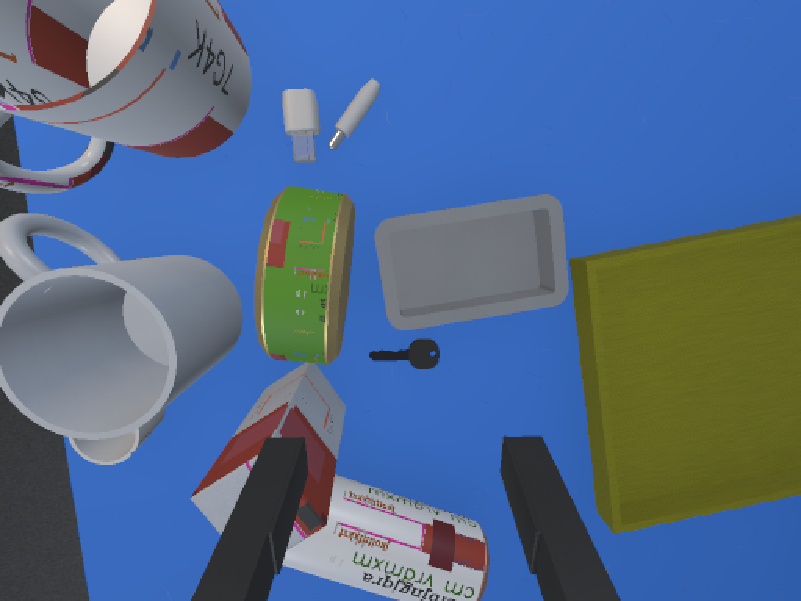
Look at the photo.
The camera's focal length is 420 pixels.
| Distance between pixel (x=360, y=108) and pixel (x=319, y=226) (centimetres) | 9.4 |
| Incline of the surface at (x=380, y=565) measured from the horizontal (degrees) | 10 |
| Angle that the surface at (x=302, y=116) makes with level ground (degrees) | 3 |
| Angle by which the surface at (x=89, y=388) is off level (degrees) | 90 |
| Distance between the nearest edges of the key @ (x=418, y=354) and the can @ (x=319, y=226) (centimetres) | 2.9 |
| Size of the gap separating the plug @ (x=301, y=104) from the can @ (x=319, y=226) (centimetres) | 2.5 |
